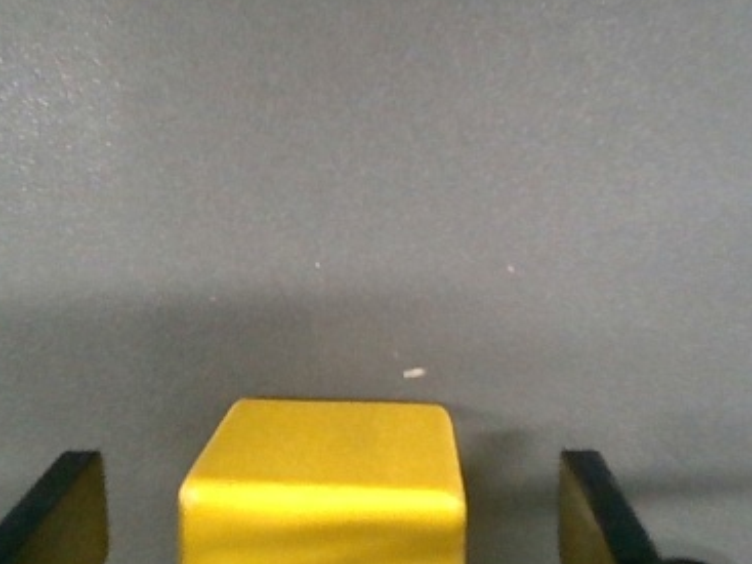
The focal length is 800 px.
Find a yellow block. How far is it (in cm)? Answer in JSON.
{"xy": [324, 513], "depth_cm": 13.2}
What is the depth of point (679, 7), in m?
0.181
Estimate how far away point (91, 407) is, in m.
0.187
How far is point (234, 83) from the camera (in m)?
0.184
